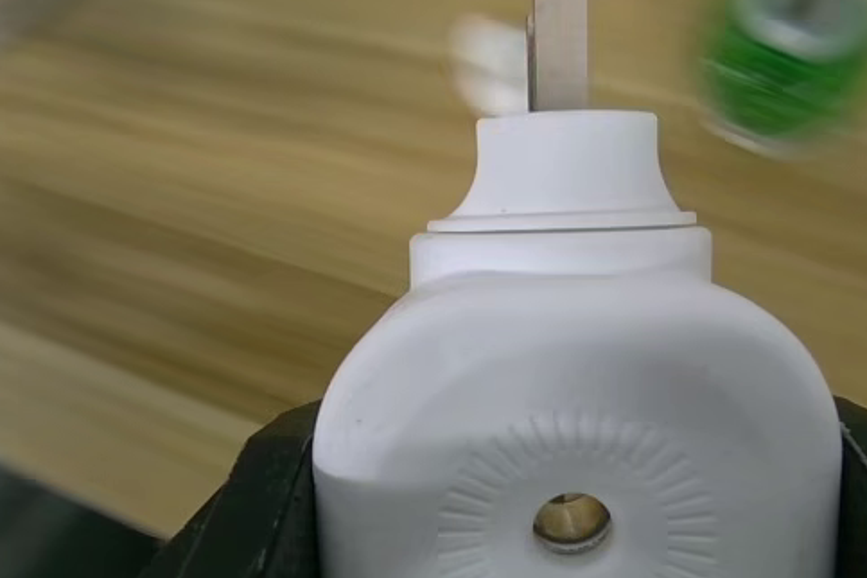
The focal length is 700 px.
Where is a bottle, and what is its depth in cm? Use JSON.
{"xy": [577, 453], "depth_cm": 7.3}
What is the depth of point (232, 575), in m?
0.061
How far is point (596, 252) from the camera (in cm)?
7.4
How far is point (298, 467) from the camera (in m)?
0.076
